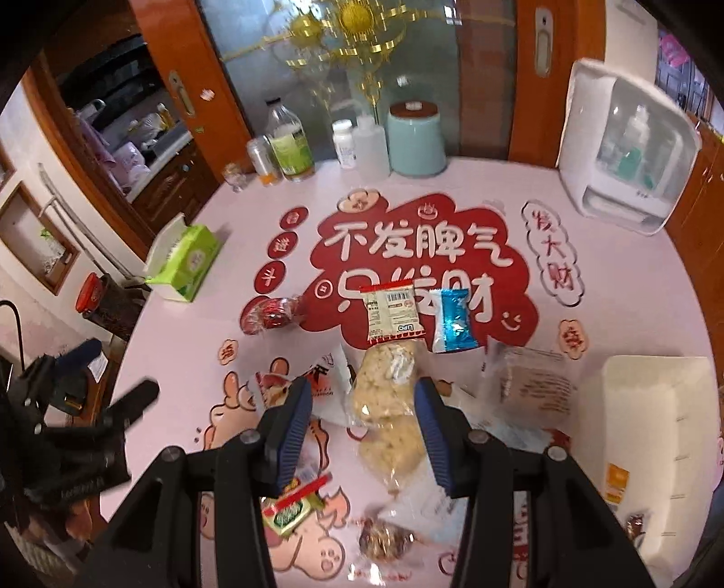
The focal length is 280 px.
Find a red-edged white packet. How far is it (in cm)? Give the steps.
Position in the image: (391, 314)
Endpoints: (367, 316), (416, 308)
Size in pixels = √((416 − 367)² + (316 − 308)²) = 50 px
True size ≈ 6.1 cm
Depth = focal length × true size / size in pixels = 280 × 6.1 / 50 = 34.2 cm
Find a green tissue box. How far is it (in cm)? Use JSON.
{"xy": [185, 262], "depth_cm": 39.6}
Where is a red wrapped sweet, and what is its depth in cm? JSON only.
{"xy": [271, 314], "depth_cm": 33.8}
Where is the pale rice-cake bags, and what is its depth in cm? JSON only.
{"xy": [385, 398], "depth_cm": 24.4}
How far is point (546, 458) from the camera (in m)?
0.064
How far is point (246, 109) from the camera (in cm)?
47.3
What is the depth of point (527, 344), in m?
0.293
